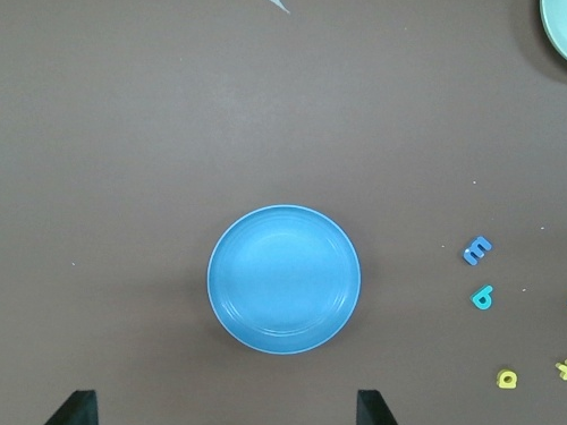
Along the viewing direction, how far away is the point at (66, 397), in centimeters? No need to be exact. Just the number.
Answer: 58
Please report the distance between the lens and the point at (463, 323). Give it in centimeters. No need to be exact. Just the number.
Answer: 61
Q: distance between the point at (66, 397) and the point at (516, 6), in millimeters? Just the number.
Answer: 787
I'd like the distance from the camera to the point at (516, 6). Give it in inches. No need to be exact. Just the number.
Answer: 23
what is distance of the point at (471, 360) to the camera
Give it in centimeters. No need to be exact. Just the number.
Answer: 62
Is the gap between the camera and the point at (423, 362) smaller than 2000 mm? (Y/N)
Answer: Y.
